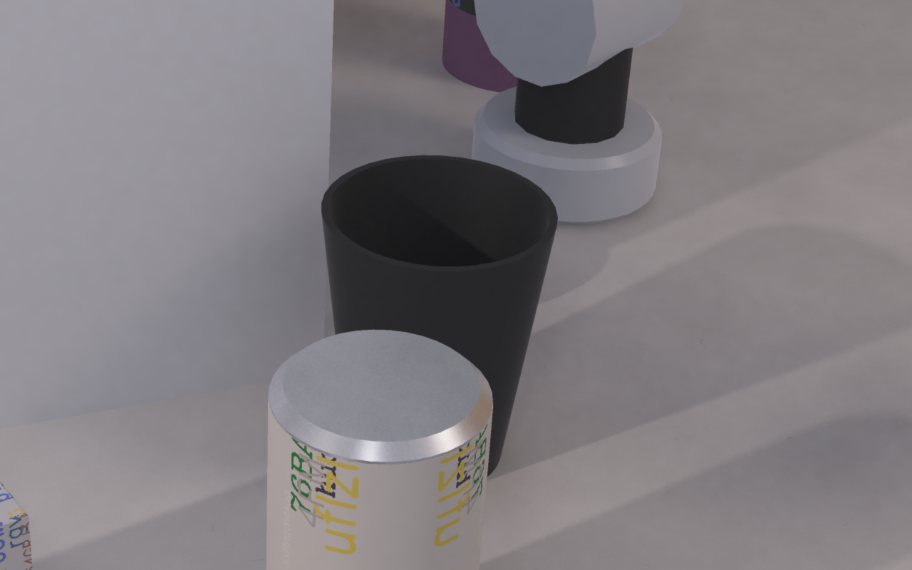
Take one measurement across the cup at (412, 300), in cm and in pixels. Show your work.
Actual size ≈ 7.5 cm
Edge pixels: (329, 280), (531, 330)
Apparent size = √((531 - 329)² + (330 - 280)²) = 208 px
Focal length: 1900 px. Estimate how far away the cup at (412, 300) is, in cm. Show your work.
Depth = focal length · actual size / apparent size = 1900 · 7.5 / 208 = 68.5 cm
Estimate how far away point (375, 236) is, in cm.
72.2
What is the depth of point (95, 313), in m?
0.722
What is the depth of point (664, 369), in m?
0.795
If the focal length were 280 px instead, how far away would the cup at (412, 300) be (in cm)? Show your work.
Depth = focal length · actual size / apparent size = 280 · 7.5 / 208 = 10.1 cm
